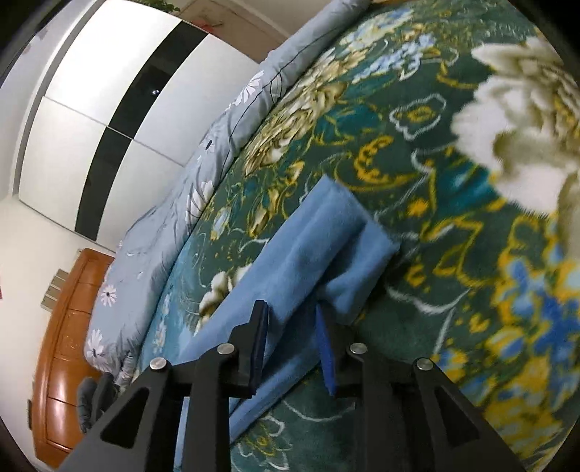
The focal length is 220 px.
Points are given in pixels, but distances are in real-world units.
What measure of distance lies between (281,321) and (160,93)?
190.8 centimetres

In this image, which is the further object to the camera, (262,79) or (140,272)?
(140,272)

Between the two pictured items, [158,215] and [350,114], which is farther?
[158,215]

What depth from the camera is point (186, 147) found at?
5.003 feet

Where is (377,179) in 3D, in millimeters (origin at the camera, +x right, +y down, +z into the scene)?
(62, -48, 141)

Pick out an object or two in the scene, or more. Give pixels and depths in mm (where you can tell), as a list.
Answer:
- leg cuffs [334, 236]: 122 mm
- wooden headboard [65, 349]

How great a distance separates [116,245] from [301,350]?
2.295 meters

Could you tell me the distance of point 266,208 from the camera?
0.251 metres

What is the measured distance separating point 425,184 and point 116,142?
6.672 ft

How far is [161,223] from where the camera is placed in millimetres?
1086

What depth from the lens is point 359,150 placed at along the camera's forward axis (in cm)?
16.4

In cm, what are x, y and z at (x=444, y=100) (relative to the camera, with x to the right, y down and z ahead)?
(11.8, -11.2, 10.7)

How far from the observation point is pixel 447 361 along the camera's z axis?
0.072 meters

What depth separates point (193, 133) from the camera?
4.857 ft

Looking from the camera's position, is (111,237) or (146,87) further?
(111,237)

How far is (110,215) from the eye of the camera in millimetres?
1519

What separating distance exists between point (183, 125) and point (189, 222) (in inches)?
55.34

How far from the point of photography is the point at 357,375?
6.7 centimetres
